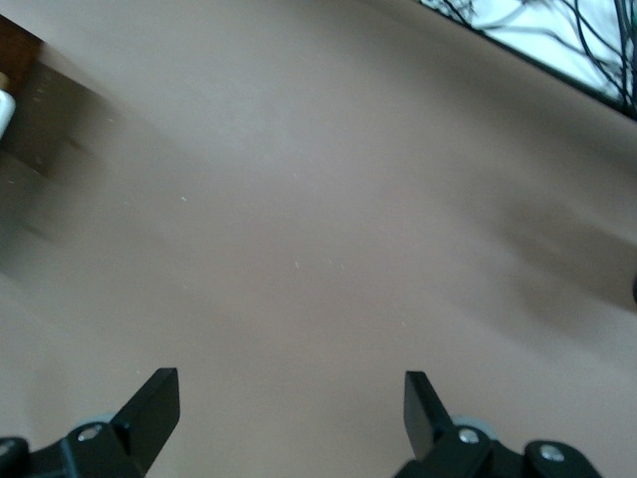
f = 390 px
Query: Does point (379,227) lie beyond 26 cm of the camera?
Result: Yep.
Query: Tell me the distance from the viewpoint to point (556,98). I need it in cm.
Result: Its depth is about 57.8 cm.
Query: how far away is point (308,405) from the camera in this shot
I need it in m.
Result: Estimated at 0.628 m.
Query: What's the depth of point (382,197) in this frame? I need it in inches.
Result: I'd estimate 24.0 in.
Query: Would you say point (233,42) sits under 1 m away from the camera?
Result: Yep.
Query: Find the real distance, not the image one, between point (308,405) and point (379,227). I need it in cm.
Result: The distance is about 31.3 cm.
